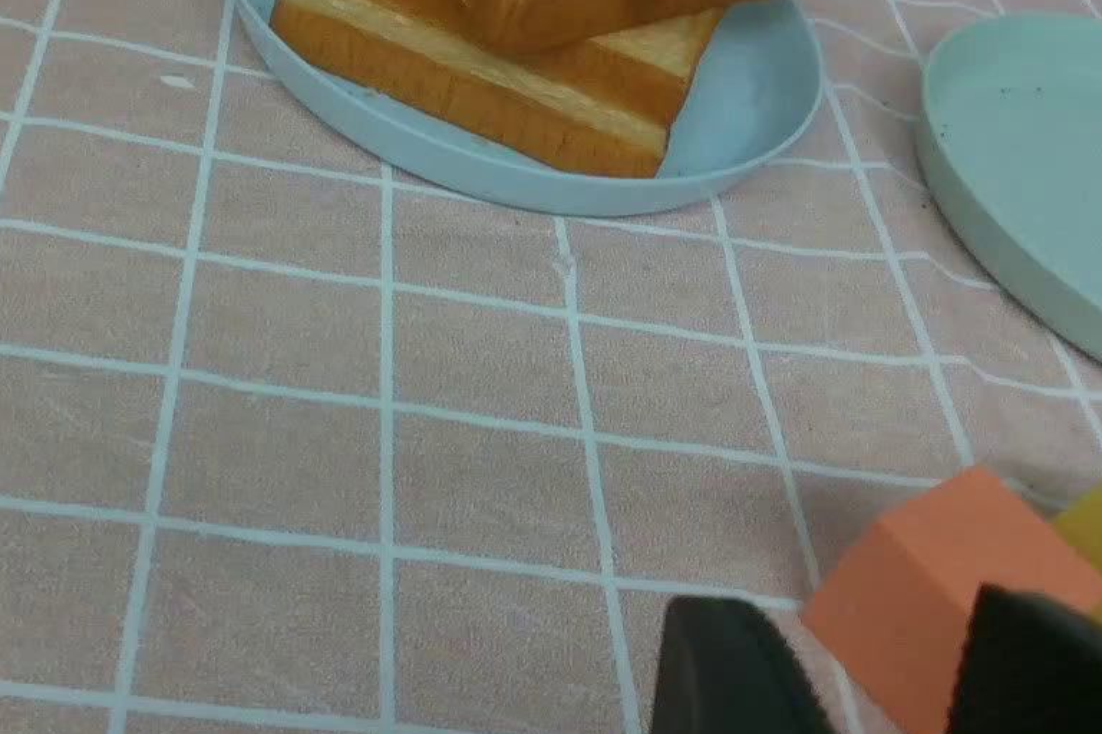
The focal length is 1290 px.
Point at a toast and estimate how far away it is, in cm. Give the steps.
Position in the image: (391, 52)
Endpoints: (276, 3), (658, 167)
Apparent size = sqrt((658 - 276)^2 + (167 - 3)^2) = 416 px
True size: about 11.6 cm
Depth = focal length * true size / apparent size = 1290 * 11.6 / 416 = 36.0 cm
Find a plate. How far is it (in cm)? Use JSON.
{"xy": [754, 98], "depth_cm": 41.9}
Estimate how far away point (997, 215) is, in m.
0.37
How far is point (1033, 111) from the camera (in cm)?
45.9
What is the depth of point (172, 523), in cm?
26.9
